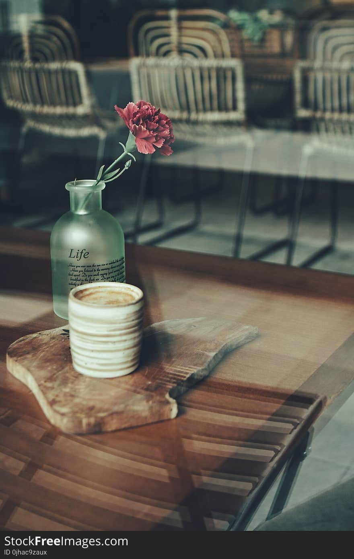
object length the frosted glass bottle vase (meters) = 0.16
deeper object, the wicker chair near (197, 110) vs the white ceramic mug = wicker chair
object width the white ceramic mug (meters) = 0.07
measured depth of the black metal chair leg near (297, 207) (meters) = 2.92
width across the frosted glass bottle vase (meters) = 0.08
